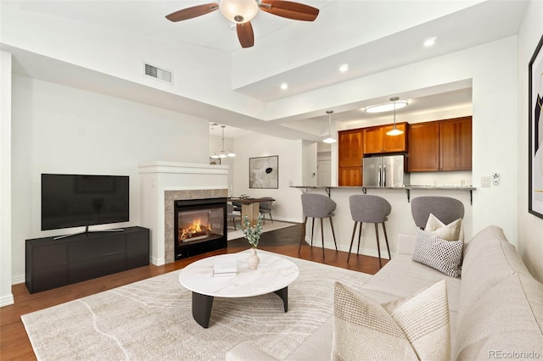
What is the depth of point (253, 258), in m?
2.456
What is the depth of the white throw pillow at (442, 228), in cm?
242.4
